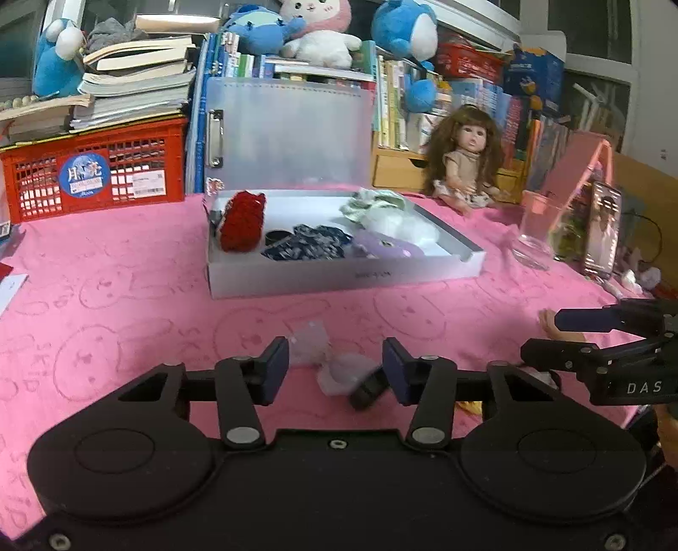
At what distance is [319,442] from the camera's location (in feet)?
0.197

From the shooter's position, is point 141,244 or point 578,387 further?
point 141,244

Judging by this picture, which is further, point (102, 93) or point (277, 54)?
point (277, 54)

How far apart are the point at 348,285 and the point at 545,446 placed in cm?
25.5

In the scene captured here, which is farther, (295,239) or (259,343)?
(295,239)

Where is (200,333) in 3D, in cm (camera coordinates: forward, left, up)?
(22.4, 10.6, -5.1)

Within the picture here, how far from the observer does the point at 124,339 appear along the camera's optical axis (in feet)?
0.658

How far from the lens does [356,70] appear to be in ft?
1.880

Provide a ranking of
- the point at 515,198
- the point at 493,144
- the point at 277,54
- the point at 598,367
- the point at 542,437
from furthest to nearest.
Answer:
the point at 515,198 → the point at 493,144 → the point at 277,54 → the point at 598,367 → the point at 542,437

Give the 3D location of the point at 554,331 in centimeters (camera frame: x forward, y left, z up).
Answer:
(27.5, -23.2, -6.8)

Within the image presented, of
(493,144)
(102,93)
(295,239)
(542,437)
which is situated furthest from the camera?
(493,144)

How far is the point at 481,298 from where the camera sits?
320 millimetres

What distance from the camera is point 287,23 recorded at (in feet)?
1.588

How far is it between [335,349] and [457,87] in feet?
2.542

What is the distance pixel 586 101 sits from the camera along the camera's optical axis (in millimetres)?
680

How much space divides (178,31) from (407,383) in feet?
1.998

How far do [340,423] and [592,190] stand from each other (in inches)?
21.65

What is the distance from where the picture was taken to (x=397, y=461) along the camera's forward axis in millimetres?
52

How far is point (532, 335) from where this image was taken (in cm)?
26.8

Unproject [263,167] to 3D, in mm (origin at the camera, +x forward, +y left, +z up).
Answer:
(539, 133, 180)

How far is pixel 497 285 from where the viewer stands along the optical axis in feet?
1.151

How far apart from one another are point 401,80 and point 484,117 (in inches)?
8.29

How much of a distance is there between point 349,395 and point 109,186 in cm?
51.9
